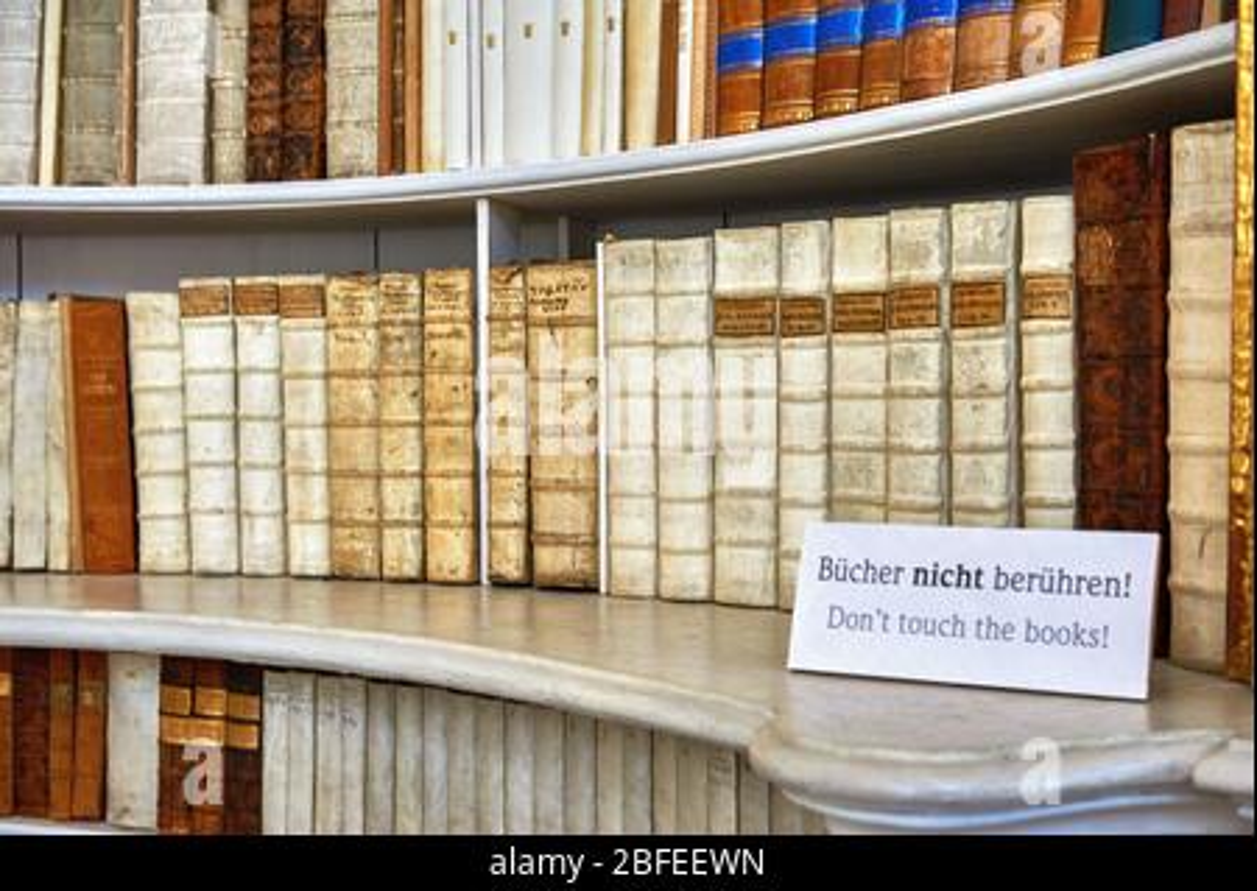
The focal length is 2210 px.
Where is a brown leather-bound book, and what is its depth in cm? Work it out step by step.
Pixel: (1124, 336)
Edge pixels: (1118, 146), (1163, 649)
Apparent span = √((1163 - 1118)² + (649 - 146)²) = 505 px
Actual span ≈ 31.5 cm
Distance from the camera = focal length · actual span / apparent span = 2210 · 31.5 / 505 = 137.9 cm
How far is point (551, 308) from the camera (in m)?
1.72
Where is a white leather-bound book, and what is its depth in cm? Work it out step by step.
Pixel: (1202, 389)
Edge pixels: (1202, 127), (1202, 668)
Apparent span = 668 - 127 = 541 px
Actual span ≈ 32.4 cm
Distance from the camera = focal length · actual span / apparent span = 2210 · 32.4 / 541 = 132.4 cm
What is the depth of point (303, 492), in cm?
181.5
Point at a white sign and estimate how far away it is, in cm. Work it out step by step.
Pixel: (979, 607)
Edge pixels: (797, 596), (1152, 615)
Apparent span = √((1152 - 797)² + (615 - 596)²) = 356 px
Actual span ≈ 21.0 cm
Distance from the camera = focal length · actual span / apparent span = 2210 · 21.0 / 356 = 130.4 cm
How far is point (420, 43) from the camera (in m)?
1.77
